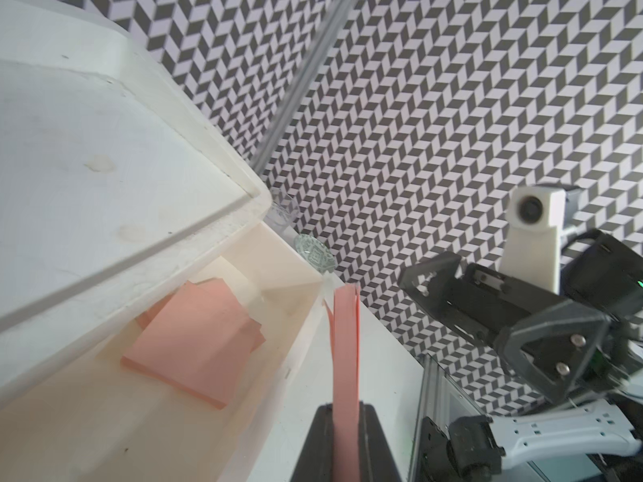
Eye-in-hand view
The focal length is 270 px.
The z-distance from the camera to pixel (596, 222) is 0.537 m.
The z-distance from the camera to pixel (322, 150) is 0.747 m.
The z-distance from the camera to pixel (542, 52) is 0.518 m.
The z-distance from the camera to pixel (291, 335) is 0.231 m.
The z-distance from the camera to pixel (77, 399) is 0.169 m.
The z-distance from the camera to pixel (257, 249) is 0.299 m.
